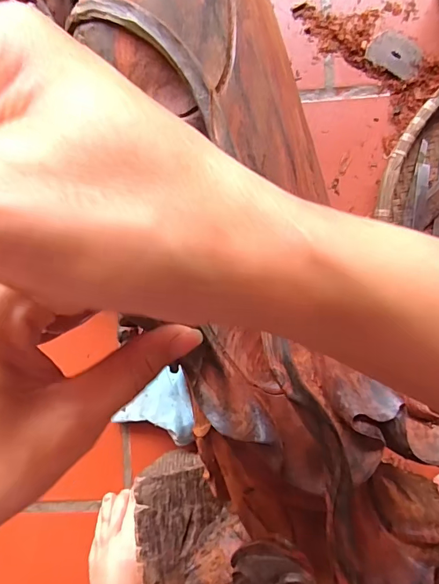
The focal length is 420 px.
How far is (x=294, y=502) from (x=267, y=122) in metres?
0.196

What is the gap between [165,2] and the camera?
185mm

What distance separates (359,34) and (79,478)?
0.532 m

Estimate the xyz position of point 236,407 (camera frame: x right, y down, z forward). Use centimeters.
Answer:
(0.8, 5.6, 20.5)

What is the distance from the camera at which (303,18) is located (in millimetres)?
428

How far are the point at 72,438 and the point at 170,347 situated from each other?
4.8cm

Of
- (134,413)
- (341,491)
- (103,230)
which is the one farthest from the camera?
(134,413)

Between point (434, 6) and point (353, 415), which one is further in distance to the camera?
point (434, 6)

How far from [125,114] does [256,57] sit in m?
0.139

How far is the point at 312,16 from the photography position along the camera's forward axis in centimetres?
42.8

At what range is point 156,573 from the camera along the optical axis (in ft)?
1.153

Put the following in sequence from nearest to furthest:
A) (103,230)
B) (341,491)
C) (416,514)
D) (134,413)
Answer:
(103,230) < (341,491) < (416,514) < (134,413)

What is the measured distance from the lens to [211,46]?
0.191 m

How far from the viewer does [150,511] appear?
35.5 centimetres

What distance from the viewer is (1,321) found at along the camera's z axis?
133mm

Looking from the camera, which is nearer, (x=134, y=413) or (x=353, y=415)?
(x=353, y=415)

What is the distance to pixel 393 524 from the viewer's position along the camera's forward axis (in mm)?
245

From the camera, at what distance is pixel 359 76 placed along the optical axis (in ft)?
1.387

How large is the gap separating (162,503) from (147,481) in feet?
0.074

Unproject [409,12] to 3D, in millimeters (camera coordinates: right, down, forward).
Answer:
(190, -280, 422)

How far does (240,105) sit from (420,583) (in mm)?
260

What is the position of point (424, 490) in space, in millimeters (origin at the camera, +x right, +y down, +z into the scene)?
(149, 144, 306)

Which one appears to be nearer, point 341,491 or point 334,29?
point 341,491
